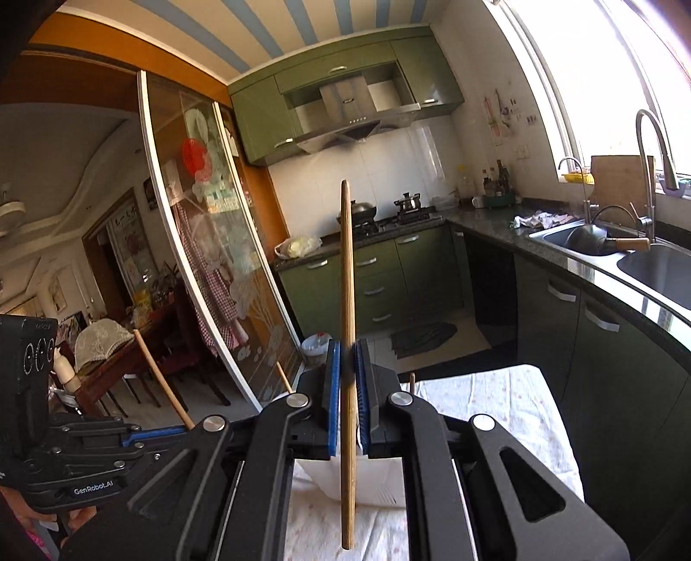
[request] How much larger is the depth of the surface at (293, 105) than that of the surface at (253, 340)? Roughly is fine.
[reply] About 0.5 metres
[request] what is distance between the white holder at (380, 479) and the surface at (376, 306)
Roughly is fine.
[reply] About 1.7 metres
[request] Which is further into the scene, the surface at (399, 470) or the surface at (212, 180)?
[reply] The surface at (212, 180)
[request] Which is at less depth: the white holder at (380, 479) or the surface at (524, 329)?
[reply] The white holder at (380, 479)
